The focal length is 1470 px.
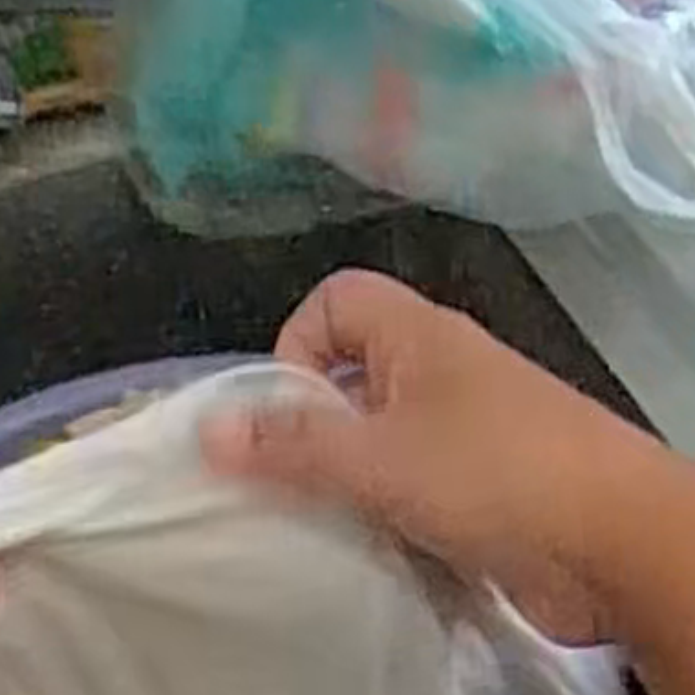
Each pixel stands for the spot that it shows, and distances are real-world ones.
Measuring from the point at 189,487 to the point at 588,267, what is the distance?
0.655 ft

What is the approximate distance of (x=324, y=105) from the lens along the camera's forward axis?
534mm

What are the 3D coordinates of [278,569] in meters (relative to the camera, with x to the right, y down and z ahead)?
(-0.018, 0.060, 0.398)

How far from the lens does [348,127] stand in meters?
0.54

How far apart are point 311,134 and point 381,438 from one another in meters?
0.20

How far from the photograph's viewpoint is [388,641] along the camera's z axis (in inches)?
15.93

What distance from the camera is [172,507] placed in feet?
1.29

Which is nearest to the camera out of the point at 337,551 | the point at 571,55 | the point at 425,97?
the point at 337,551

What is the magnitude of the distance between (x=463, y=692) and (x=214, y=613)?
0.265ft

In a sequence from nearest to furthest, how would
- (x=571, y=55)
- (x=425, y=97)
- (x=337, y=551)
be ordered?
(x=337, y=551)
(x=571, y=55)
(x=425, y=97)

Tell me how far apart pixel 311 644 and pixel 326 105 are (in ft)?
0.70

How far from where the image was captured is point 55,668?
418 mm

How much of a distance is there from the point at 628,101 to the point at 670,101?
0.02m

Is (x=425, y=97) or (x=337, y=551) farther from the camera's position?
(x=425, y=97)

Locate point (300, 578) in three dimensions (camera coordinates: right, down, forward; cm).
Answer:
(-1.2, 6.2, 39.8)

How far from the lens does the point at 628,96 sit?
1.575 feet

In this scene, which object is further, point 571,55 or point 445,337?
point 571,55

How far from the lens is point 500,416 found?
354 mm

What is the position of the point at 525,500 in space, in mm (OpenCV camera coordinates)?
(43, 36, 348)

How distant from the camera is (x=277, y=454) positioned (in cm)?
37.3

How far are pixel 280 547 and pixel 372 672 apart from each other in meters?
0.05

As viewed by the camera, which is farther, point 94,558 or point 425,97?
point 425,97

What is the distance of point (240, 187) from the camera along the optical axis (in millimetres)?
584
